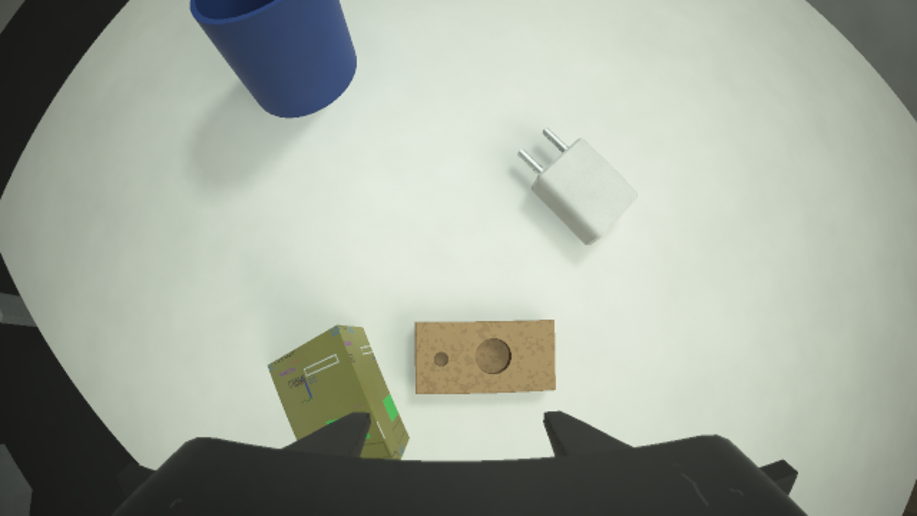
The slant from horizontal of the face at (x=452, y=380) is 0 degrees.
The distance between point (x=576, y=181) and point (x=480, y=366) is 9.7 centimetres.
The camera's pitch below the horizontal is 79 degrees.
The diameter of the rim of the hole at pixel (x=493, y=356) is 1.6 centimetres.
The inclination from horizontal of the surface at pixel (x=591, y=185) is 0 degrees.
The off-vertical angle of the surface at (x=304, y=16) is 0 degrees.
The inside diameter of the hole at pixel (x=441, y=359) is 0.6 centimetres.
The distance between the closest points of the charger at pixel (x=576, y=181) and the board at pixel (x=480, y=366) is 4.2 centimetres.
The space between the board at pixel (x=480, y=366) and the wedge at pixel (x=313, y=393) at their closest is 1.3 centimetres.
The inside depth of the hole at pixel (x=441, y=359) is 0.5 centimetres.
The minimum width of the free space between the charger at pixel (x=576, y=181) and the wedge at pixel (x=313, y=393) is 10.7 centimetres.
